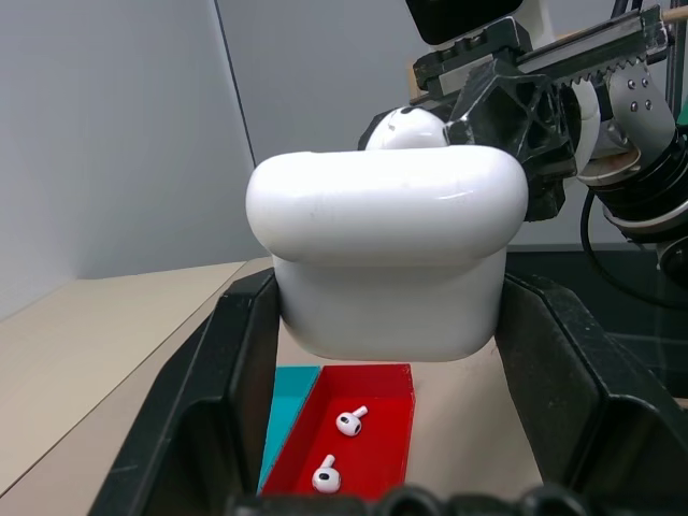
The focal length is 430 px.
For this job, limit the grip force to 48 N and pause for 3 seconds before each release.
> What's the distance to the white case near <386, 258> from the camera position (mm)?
74 mm.
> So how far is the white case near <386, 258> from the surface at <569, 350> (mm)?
32 mm.
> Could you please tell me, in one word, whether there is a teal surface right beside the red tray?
Yes
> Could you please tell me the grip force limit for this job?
The grip force limit is 48 N.
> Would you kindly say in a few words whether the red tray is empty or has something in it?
Holding two white earbuds
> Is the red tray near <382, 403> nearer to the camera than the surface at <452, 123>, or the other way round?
The surface at <452, 123>.
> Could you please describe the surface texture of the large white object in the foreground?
Its surface is smooth and glossy.
